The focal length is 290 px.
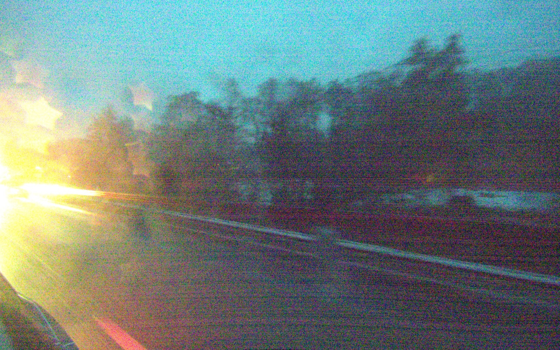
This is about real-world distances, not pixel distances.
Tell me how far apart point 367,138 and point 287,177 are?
13155 mm

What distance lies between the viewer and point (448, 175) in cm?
3613

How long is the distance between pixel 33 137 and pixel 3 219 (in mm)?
21714

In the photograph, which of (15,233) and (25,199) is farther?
(25,199)

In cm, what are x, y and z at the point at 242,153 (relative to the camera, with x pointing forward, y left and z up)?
(4686, 530, 326)

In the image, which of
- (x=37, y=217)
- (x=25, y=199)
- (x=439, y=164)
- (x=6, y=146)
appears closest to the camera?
(x=37, y=217)

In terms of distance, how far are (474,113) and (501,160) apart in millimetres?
53004

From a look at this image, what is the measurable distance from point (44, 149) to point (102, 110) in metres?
46.4

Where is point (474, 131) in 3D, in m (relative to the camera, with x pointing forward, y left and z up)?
(36.42, -24.87, 5.18)

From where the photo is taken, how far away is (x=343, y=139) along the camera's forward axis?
50.5 meters

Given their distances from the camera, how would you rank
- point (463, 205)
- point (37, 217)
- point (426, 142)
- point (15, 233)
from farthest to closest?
point (426, 142) → point (463, 205) → point (37, 217) → point (15, 233)

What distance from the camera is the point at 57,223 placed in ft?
32.5

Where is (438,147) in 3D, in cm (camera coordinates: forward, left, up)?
(3344, -1876, 298)

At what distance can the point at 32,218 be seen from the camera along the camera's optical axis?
11.5 meters

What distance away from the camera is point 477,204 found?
118ft

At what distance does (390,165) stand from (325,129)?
11776 millimetres

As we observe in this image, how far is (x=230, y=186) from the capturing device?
2129 inches

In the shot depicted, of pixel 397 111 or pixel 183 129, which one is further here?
pixel 183 129

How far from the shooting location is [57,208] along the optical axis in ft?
49.8

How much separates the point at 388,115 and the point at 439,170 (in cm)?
975

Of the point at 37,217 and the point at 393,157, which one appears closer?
the point at 37,217

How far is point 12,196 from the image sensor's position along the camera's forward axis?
18.7 m

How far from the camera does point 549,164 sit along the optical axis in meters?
32.7
